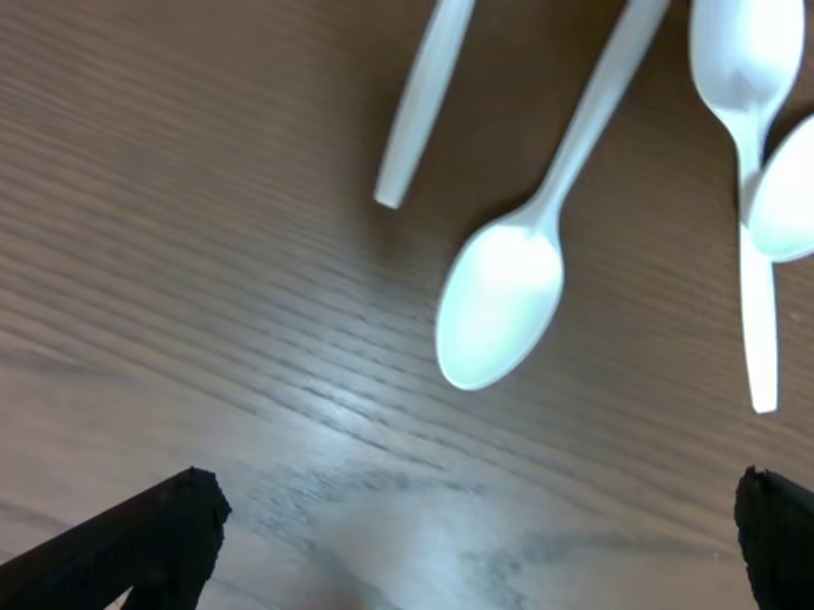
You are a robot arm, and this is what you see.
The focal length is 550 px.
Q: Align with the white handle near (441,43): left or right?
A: left
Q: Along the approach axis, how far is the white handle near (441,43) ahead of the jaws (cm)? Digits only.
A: 13.0
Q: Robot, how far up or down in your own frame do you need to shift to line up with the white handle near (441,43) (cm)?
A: 7.1 up
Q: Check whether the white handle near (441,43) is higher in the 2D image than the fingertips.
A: yes
